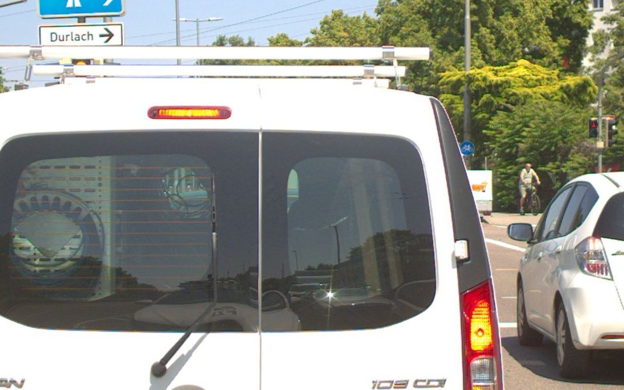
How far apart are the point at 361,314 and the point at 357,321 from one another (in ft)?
0.66

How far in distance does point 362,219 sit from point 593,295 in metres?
8.16

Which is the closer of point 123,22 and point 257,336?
point 257,336

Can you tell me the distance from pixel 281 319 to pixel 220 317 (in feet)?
0.60

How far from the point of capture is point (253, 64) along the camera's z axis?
566cm

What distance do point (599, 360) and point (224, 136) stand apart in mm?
8677

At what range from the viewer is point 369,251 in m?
5.85

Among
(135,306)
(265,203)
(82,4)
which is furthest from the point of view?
(82,4)

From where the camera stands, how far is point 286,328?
17.3ft

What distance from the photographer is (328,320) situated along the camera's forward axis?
5341 mm

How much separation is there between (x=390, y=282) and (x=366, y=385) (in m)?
0.78

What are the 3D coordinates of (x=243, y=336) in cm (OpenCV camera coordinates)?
(-18, 38, 521)

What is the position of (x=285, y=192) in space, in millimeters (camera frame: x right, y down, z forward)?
(-72, -6, 5288)

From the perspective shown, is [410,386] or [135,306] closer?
[410,386]

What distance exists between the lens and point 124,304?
18.3 ft

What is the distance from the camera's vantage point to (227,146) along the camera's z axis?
5299 mm

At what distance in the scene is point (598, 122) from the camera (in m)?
70.2

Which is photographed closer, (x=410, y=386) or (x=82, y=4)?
(x=410, y=386)

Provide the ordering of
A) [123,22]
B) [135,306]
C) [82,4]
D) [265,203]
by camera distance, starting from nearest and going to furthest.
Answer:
[265,203], [135,306], [82,4], [123,22]

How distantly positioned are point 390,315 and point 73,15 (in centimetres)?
2201

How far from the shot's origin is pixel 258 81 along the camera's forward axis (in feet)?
20.6

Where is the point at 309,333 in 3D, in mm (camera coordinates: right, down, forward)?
(-7, 374, 5271)

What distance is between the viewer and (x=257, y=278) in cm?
526
